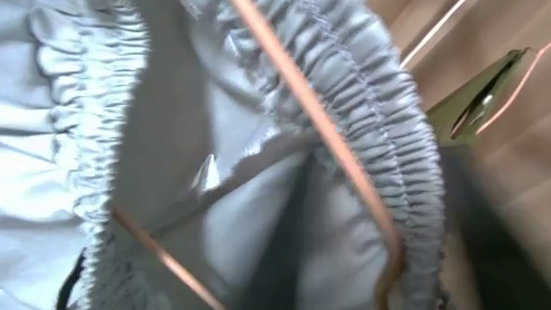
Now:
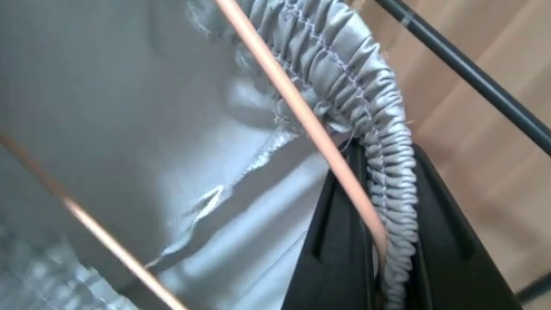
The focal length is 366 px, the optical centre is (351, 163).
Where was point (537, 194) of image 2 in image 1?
out of view
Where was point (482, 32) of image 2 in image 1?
out of view
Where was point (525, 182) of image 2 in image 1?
out of view
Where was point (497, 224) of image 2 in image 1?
out of view
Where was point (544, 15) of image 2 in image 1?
out of view
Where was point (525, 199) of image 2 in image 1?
out of view
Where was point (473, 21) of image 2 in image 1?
out of view
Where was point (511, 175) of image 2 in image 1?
out of view
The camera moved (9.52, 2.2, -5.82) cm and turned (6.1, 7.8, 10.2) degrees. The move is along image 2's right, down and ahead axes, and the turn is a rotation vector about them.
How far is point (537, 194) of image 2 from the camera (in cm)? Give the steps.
Same point in image 1: out of view, so can't triangulate
Depth ≈ 68.0 cm
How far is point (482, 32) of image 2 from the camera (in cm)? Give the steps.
Same point in image 1: out of view, so can't triangulate
Depth ≈ 60.6 cm
